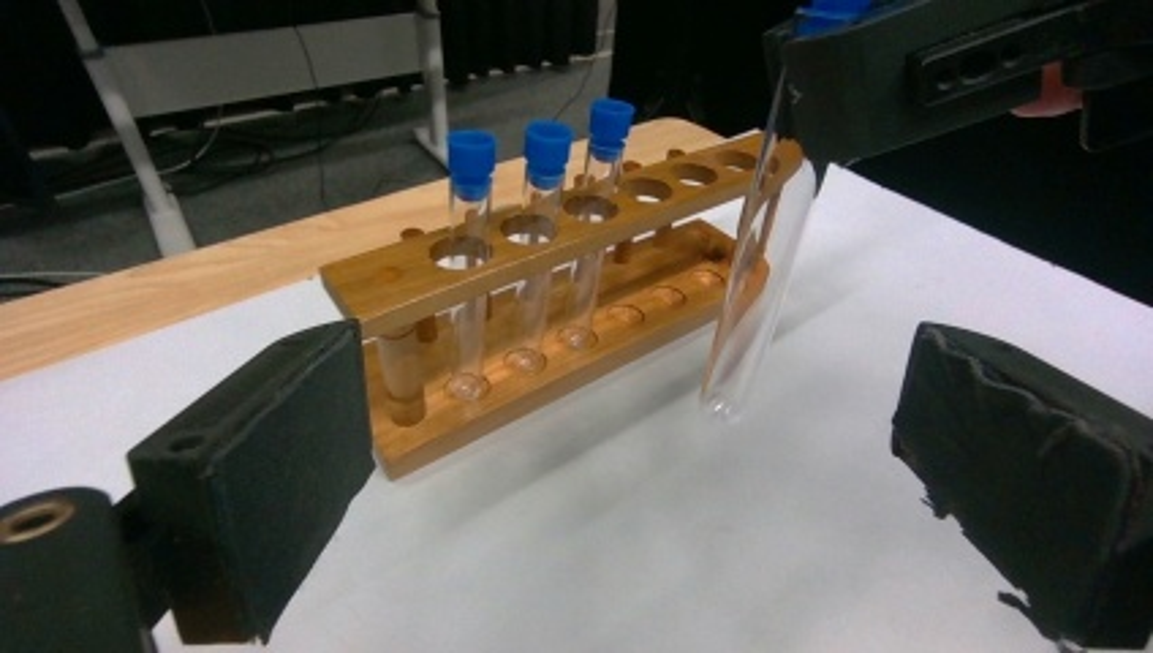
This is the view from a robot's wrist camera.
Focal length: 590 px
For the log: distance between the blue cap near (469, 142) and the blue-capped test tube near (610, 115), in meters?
0.056m.

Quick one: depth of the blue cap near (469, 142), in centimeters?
19.4cm.

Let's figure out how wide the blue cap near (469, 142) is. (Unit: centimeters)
1.4cm.

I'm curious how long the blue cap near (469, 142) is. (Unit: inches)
0.9in.

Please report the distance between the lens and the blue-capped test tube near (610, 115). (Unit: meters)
0.218m.

